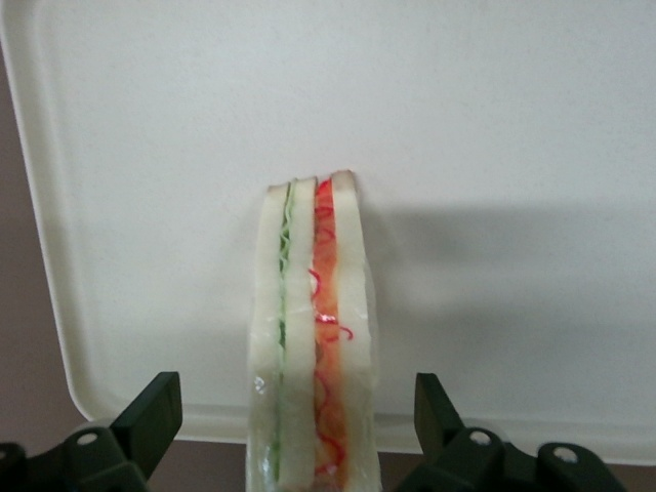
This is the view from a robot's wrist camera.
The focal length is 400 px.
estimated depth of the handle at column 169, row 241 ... Not found.
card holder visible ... No.
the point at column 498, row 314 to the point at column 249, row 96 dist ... 0.179 m.
